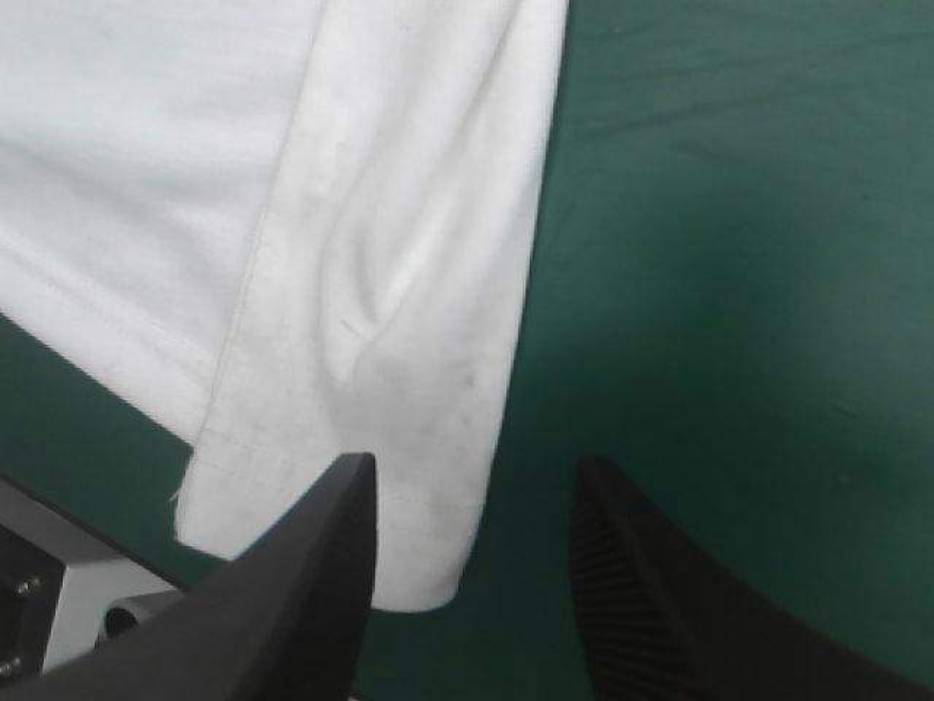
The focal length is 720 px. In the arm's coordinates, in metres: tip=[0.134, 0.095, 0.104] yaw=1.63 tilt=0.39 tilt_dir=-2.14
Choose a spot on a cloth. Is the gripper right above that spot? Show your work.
Cloth: at (270, 203)
Where the gripper would land: (520, 448)
Offset right in the image ≈ -0.059 m
Offset up in the image ≈ 0.051 m
Image right, in the arm's axes = (cos(yaw), sin(yaw)) = (cos(1.63), sin(1.63)) = (-0.059, 0.998)
Image up, in the arm's axes = (-sin(yaw), cos(yaw)) = (-0.998, -0.059)
Move = offset right * image right + offset up * image up = -0.059 * (-0.059, 0.998) + 0.051 * (-0.998, -0.059) = (-0.047, -0.062) m
New position = tip + move = (0.134, 0.095) + (-0.047, -0.062) = (0.087, 0.033) m
Length of the move = sqrt((-0.047)^2 + (-0.062)^2) = 0.078 m
Lined up (within 0.02 m)? 0.078 >= 0.02, so no
